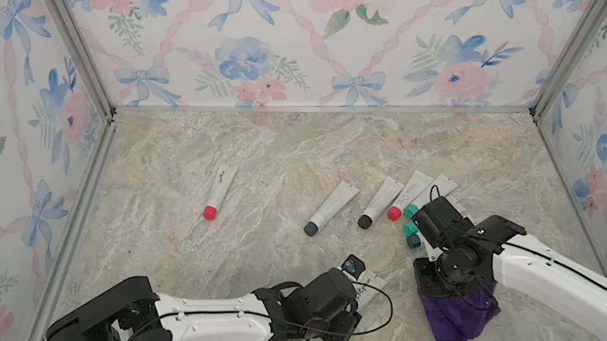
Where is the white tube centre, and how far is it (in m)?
(345, 192), 1.062 m
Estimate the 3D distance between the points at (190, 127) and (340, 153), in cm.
40.1
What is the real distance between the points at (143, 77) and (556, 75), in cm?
106.8
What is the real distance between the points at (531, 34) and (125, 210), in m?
1.045
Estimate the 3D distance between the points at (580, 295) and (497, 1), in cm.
74.2
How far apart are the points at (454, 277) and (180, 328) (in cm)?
42.2
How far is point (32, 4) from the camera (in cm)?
93.6
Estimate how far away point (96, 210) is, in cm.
104.0
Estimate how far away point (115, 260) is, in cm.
95.7
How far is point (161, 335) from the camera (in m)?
0.465
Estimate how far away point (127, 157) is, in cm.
113.5
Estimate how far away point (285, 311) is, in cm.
65.1
